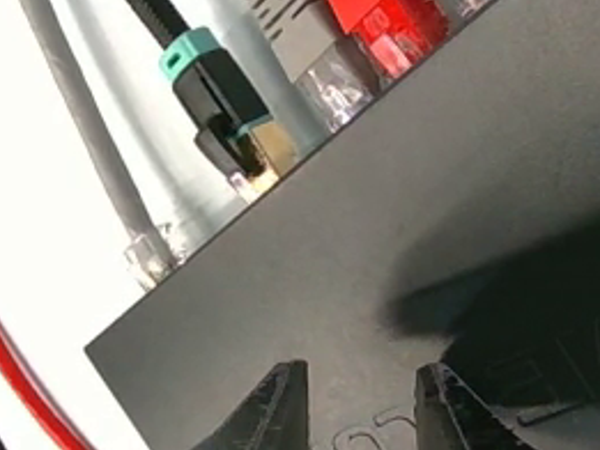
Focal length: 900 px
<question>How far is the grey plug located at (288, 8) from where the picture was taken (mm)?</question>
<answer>around 152mm</answer>
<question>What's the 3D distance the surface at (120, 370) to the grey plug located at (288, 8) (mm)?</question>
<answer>around 100mm</answer>
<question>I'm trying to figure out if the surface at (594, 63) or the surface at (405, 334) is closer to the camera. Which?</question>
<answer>the surface at (594, 63)</answer>
